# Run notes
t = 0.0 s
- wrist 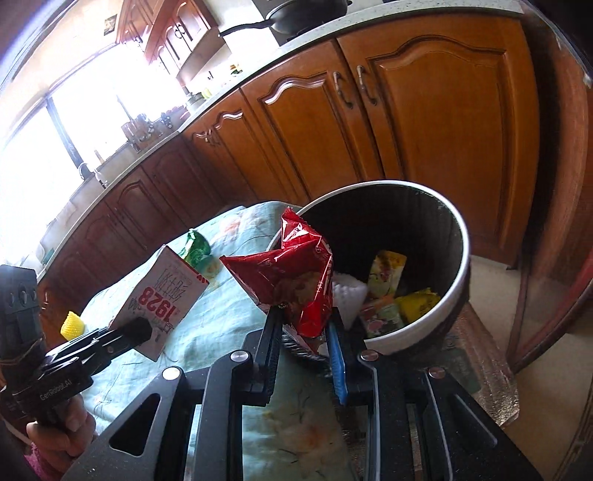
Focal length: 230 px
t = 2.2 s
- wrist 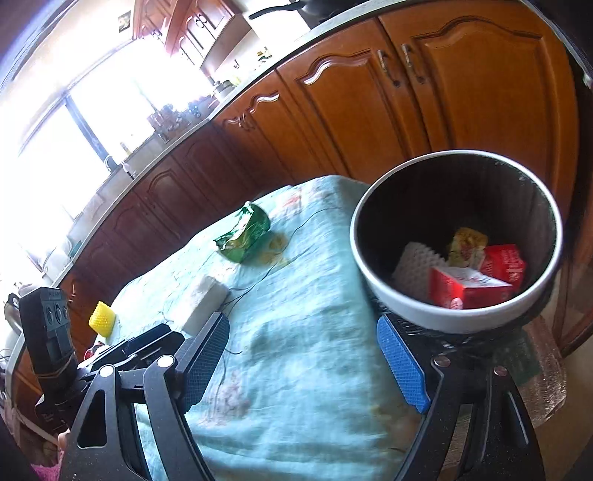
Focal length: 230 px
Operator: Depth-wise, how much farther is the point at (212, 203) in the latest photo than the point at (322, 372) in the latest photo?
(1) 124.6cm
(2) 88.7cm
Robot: 1
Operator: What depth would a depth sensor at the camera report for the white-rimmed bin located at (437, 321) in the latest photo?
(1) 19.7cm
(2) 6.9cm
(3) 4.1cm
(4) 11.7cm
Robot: 4
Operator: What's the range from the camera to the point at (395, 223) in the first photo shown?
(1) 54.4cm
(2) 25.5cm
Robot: 2
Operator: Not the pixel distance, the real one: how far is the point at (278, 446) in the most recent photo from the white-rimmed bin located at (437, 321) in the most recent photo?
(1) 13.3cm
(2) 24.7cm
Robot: 1
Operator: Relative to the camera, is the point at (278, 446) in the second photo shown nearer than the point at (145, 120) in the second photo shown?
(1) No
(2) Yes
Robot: 2
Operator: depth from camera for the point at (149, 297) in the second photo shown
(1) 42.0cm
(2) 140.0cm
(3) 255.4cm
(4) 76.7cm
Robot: 1
